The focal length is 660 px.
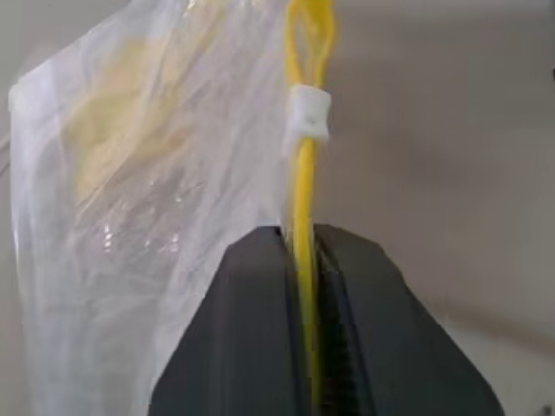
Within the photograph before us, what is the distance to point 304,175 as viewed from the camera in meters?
0.09

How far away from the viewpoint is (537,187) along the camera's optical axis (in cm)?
19.5

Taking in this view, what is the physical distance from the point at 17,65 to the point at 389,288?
0.876 ft

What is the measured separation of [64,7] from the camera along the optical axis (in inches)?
12.35

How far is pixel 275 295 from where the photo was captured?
75 mm

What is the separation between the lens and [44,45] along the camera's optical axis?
299 mm

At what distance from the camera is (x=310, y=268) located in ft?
0.28

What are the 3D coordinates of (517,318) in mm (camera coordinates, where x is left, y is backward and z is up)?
(-62, -175, -29)

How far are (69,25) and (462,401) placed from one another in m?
0.28

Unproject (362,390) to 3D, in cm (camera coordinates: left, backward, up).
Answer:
(-0.8, -6.5, -1.8)

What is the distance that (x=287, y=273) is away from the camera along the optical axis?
0.08m

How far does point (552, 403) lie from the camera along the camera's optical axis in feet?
0.53

